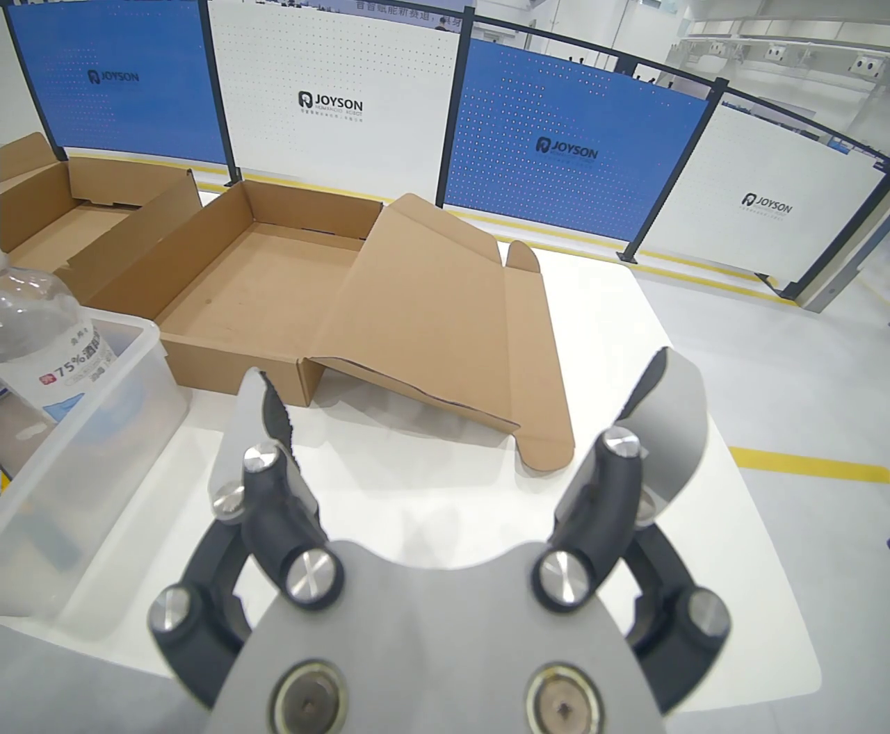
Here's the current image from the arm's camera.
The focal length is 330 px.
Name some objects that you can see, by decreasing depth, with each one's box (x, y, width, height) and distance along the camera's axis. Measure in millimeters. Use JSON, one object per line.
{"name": "white partition panel", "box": [642, 105, 240, 176], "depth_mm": 2068}
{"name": "blue partition panel", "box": [445, 40, 261, 200], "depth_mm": 2033}
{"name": "white partition panel", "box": [210, 2, 248, 198], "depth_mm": 1965}
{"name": "open brown cardboard box", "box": [89, 181, 485, 289], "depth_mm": 362}

